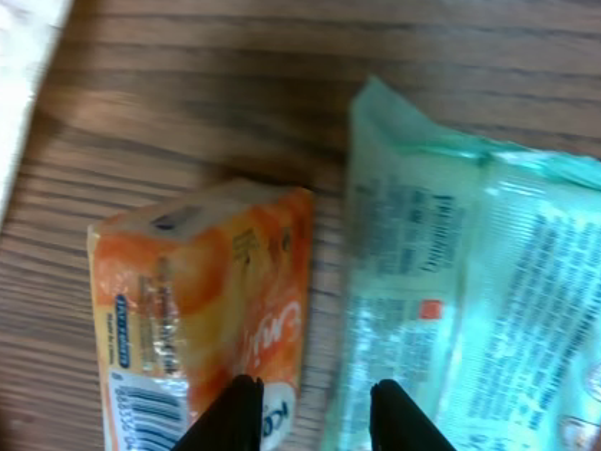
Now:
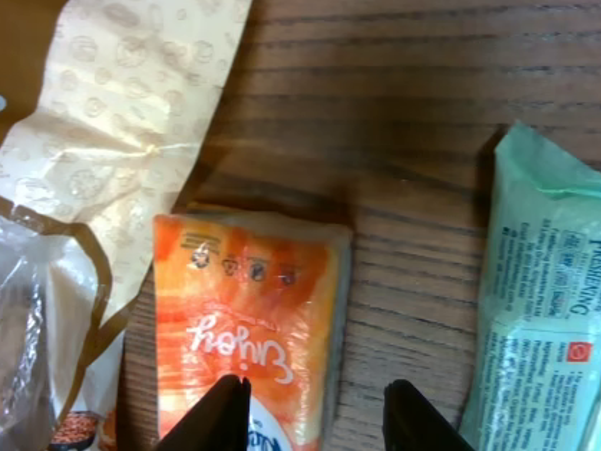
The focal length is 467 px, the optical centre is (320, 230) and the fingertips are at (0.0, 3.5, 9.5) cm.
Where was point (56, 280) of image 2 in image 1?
out of view
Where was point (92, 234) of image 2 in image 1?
out of view
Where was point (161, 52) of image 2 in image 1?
out of view
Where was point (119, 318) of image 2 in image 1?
out of view
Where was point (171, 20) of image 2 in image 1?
out of view
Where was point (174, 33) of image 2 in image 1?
out of view
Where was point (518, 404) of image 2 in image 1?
[376, 363]
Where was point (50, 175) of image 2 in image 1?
out of view
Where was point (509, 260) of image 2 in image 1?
[363, 218]
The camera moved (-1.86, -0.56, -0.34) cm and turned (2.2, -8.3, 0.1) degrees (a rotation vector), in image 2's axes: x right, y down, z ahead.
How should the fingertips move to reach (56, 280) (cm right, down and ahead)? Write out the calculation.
Match in image 1: out of view, so can't triangulate
Estimated depth ≈ 14.6 cm
Right of the camera = (x - centre x) × depth / focal length = (56 - 320) × 14.6 / 467 = -8.3 cm
Down from the camera = (y - centre y) × depth / focal length = (280 - 230) × 14.6 / 467 = 1.6 cm
Offset = (right, down, depth) - fingertips = (-8.3, 1.6, 14.6) - (0.0, 3.5, 9.5) = (-8.3, -1.9, 5.1) cm
Would closing now pinch that exact spot? no
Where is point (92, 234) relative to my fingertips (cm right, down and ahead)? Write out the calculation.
Match in image 1: out of view, so can't triangulate
Estimated depth ≈ 13.5 cm
Right of the camera = (x - centre x) × depth / focal length = (92 - 320) × 13.5 / 467 = -6.6 cm
Down from the camera = (y - centre y) × depth / focal length = (234 - 230) × 13.5 / 467 = 0.1 cm
Offset = (right, down, depth) - fingertips = (-6.6, 0.1, 13.5) - (0.0, 3.5, 9.5) = (-6.6, -3.4, 4.0) cm
Would closing now pinch that exact spot? no
